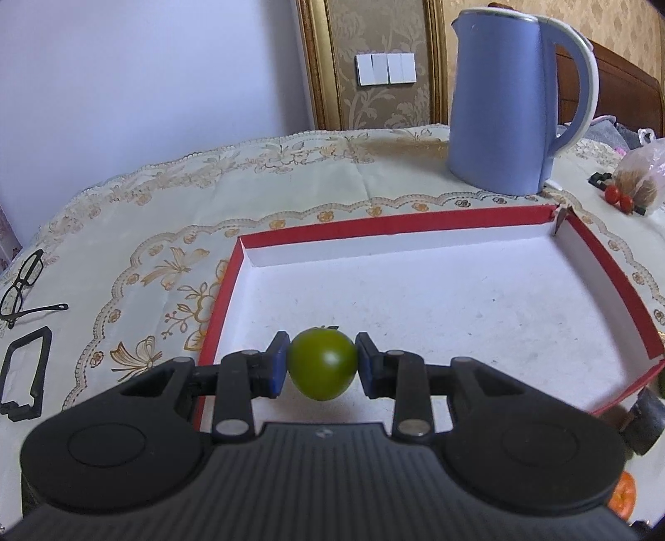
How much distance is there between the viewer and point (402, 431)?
60 millimetres

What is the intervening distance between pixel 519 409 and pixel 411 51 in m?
0.90

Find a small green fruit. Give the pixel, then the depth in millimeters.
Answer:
[322,363], 126 millimeters

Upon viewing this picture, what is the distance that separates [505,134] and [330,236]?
241 millimetres

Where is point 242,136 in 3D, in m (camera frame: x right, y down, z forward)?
(-0.235, -0.369, 0.831)

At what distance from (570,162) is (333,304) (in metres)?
0.50

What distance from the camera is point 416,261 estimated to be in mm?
253

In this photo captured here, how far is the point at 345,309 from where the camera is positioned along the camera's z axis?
22.6cm

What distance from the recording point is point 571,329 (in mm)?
176

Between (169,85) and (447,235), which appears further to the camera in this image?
(169,85)

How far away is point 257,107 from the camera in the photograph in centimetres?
79.2

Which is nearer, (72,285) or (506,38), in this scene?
(506,38)

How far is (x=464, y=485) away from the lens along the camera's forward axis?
0.136ft

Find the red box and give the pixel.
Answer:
[602,266]

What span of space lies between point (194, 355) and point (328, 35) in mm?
761

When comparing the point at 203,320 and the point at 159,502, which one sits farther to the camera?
the point at 203,320

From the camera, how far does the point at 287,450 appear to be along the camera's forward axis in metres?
0.05

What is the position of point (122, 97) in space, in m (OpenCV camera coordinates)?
(-0.577, -0.476, 0.661)

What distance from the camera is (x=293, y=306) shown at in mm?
235

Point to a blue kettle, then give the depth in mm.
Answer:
(511, 99), 263 mm
